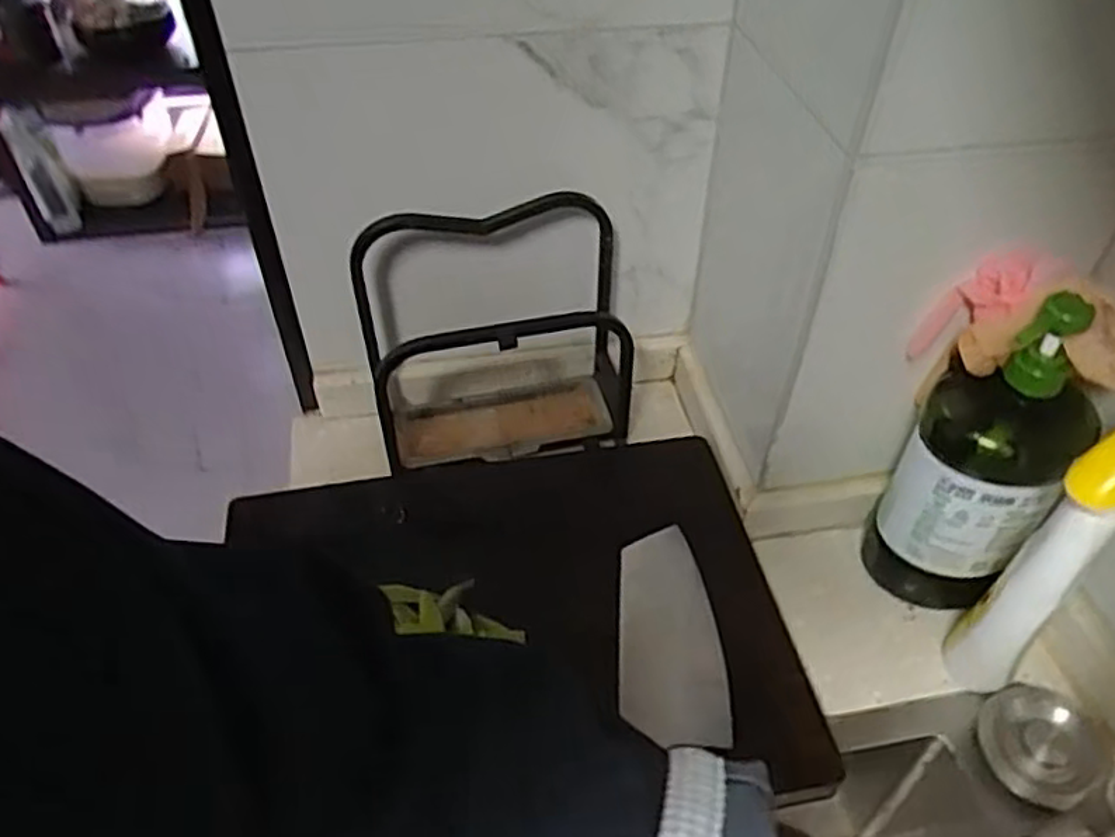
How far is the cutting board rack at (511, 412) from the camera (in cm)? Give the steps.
Edge pixels: (368, 365), (629, 331)
Actual size ≈ 21.0 cm
Size in the image = sqrt((629 - 368)^2 + (365 - 331)^2) = 263 px
Focal length ≈ 840 px
Depth = focal length * actual size / size in the image = 840 * 21.0 / 263 = 67.1 cm
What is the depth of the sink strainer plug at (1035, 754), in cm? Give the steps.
Edge pixels: (987, 696), (1087, 796)
Actual size ≈ 9.5 cm
Size in the image = sqrt((1087 - 987)^2 + (796 - 696)^2) = 141 px
Depth = focal length * actual size / size in the image = 840 * 9.5 / 141 = 56.6 cm
